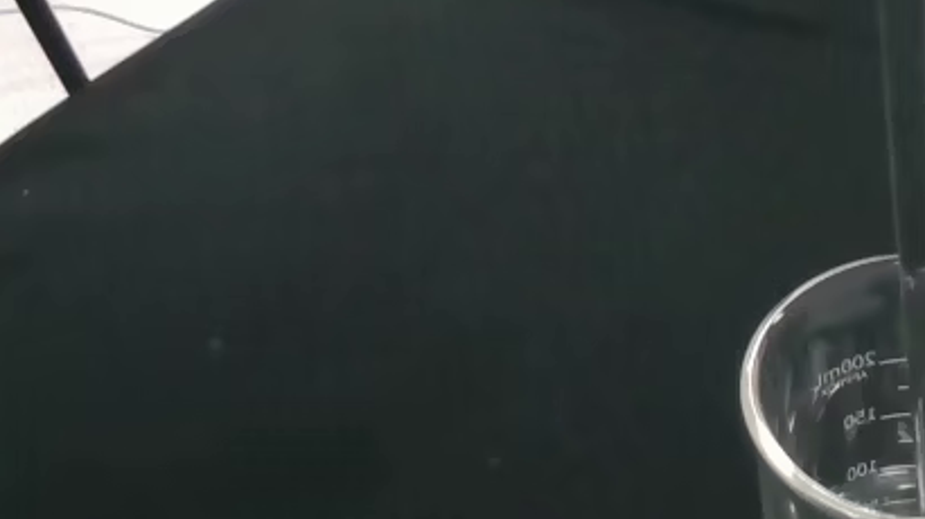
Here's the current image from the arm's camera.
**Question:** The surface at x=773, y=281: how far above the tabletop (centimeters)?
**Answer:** 0.0

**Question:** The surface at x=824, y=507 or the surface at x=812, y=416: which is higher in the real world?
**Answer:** surface at x=824, y=507

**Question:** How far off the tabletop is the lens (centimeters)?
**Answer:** 28.5

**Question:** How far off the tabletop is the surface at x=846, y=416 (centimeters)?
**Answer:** 6.6

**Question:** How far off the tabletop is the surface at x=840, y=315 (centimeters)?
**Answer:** 9.3

